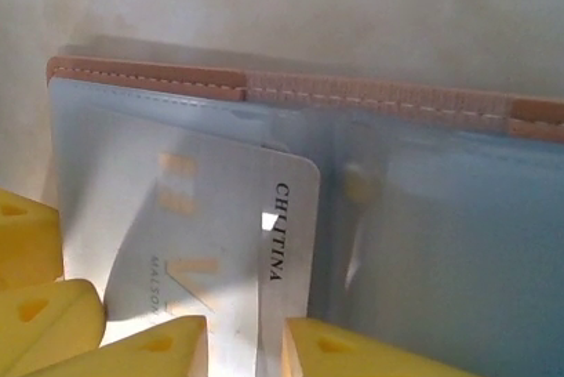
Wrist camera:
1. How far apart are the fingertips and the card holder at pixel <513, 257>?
4.5 cm
